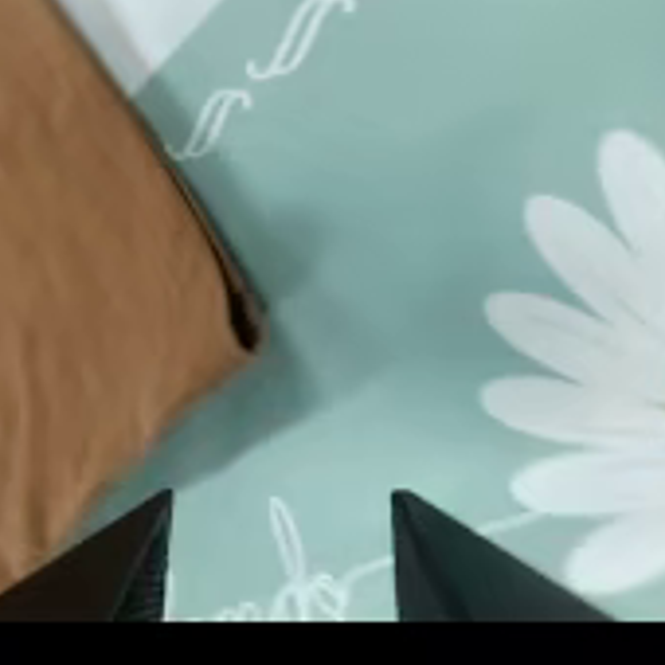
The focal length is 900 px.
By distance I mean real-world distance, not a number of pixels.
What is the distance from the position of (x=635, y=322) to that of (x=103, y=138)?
0.151m

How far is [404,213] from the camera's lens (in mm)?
206

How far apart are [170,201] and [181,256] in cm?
1.5

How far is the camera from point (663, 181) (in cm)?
17.4

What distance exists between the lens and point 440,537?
167mm

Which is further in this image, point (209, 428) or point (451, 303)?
point (209, 428)

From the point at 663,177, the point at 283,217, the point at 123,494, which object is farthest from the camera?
the point at 123,494

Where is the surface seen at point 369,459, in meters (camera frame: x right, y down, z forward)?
(0.010, 0.033, 0.236)

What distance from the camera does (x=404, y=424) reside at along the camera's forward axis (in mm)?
225

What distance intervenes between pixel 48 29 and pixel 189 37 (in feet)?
0.167

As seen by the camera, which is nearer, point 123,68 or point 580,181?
point 580,181

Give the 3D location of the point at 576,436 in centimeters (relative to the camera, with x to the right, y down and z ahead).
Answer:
(5.3, 2.3, 19.9)

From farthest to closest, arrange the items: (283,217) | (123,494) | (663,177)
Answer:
(123,494), (283,217), (663,177)

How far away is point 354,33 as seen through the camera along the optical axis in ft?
0.653

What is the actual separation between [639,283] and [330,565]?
0.403 ft

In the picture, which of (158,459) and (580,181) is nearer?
(580,181)

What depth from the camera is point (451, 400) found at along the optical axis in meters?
0.216

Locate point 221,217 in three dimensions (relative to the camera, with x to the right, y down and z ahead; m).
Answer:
(-0.030, -0.031, 0.237)

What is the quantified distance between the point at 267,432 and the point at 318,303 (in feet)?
0.151

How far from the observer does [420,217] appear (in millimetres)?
205

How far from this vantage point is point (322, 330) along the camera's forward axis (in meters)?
0.231

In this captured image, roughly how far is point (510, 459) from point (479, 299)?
39 mm

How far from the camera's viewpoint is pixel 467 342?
0.208 metres
